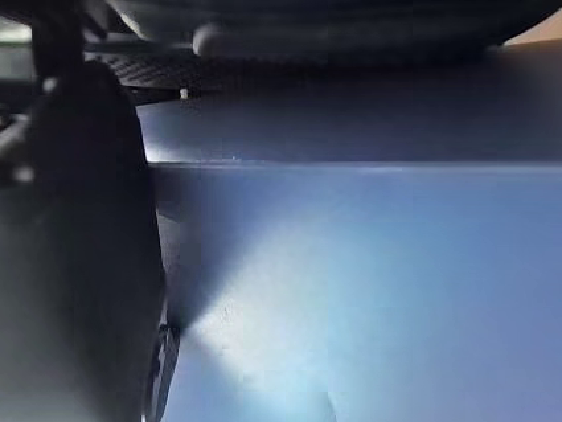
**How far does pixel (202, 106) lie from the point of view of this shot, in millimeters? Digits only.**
86

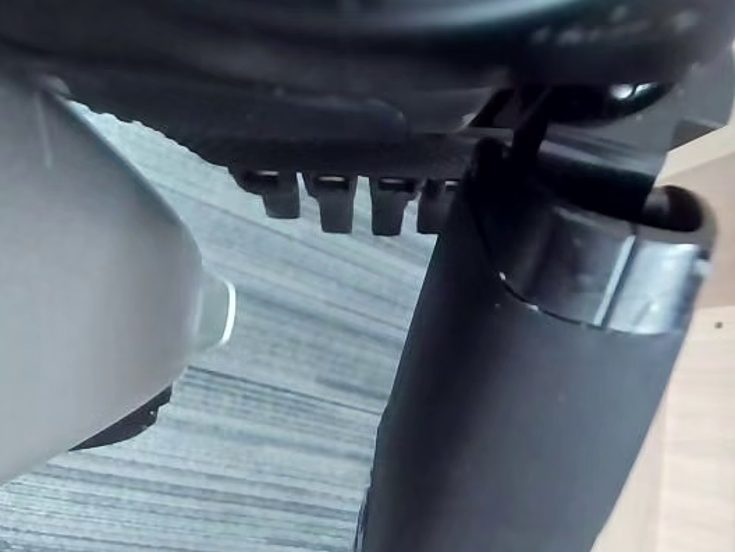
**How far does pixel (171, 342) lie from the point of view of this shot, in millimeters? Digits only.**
141

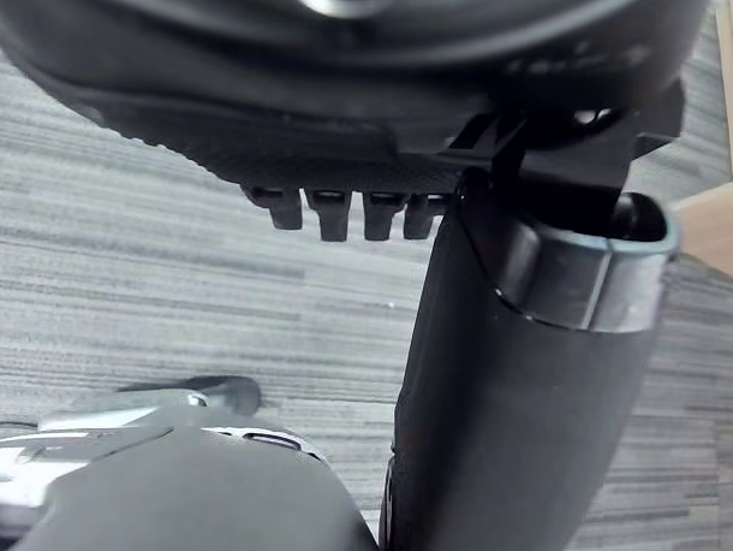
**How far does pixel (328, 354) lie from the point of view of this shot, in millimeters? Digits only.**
547

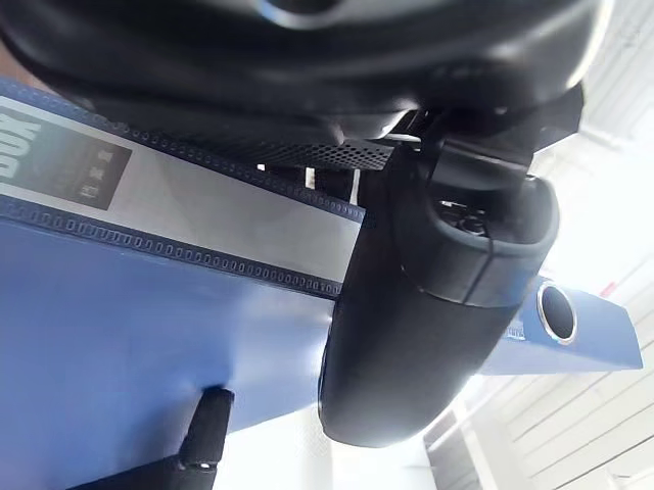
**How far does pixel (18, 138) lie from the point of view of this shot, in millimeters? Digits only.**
67

